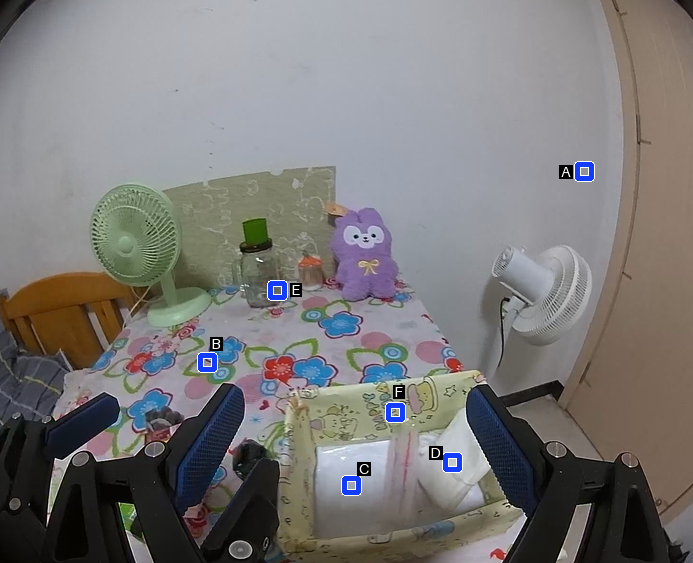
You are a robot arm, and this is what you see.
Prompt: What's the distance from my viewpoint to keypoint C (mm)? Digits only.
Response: 250

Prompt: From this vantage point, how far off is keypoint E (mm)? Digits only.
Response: 647

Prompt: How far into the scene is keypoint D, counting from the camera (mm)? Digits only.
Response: 217

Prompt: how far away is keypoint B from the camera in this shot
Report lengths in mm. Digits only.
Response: 461

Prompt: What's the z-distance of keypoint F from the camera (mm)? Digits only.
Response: 279

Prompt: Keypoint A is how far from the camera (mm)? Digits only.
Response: 710

